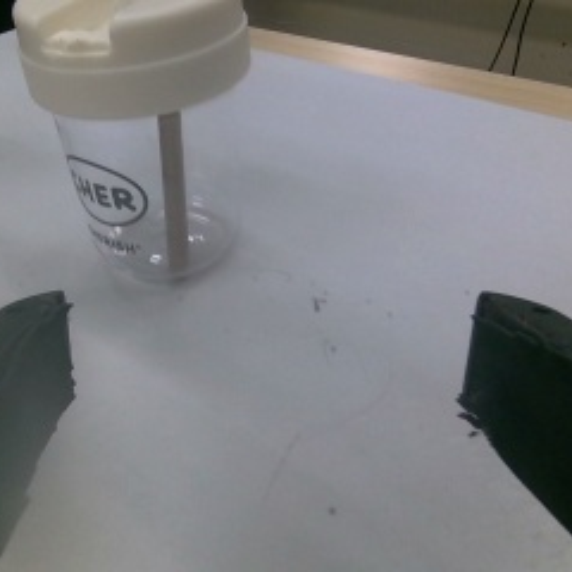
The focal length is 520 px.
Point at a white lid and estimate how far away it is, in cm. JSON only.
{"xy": [125, 58], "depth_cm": 15.6}
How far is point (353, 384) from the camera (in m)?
0.189
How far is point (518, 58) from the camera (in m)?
1.272
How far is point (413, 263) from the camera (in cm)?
23.4
